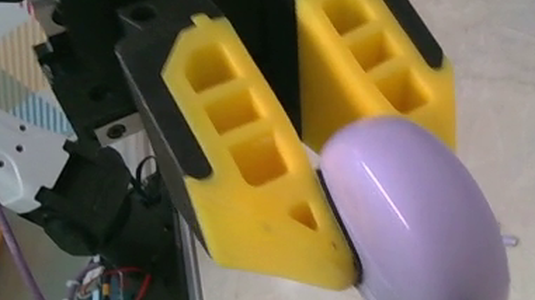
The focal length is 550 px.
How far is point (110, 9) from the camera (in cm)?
13.2
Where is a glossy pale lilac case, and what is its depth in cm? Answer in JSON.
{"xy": [419, 219], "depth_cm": 9.3}
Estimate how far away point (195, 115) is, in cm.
11.4
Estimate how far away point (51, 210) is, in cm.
45.3
